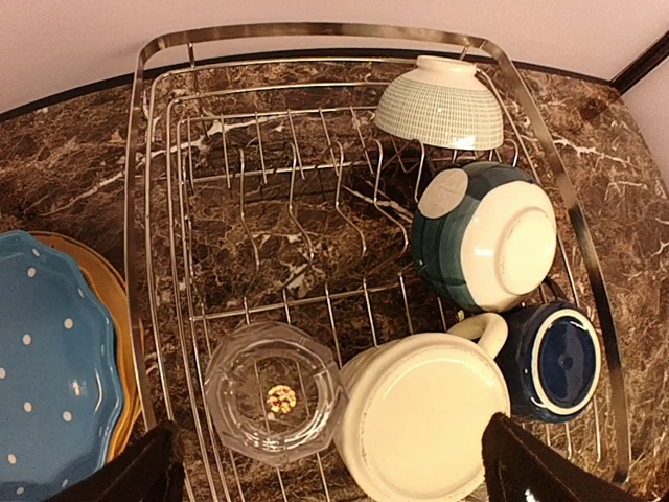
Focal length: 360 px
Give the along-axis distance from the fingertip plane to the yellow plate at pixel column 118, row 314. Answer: 11.8 cm
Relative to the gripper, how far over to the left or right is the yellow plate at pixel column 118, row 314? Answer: 14.6 cm left
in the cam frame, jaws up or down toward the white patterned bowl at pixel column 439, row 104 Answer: up
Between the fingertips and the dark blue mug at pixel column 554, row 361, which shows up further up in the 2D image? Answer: the dark blue mug at pixel column 554, row 361
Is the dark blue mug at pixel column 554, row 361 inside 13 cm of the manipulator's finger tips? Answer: no
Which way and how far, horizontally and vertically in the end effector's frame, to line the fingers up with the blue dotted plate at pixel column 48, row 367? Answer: 19.1 cm left and 5.9 cm down
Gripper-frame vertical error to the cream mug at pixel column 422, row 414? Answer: 5.5 cm down
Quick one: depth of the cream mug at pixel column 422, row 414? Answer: 16.5 cm
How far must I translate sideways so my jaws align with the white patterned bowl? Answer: 7.7 cm right
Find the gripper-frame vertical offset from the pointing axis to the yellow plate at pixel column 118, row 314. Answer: 4.0 cm down
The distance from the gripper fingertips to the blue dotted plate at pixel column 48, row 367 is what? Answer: 21.3 cm
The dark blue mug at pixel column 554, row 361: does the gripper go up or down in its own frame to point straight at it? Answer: down
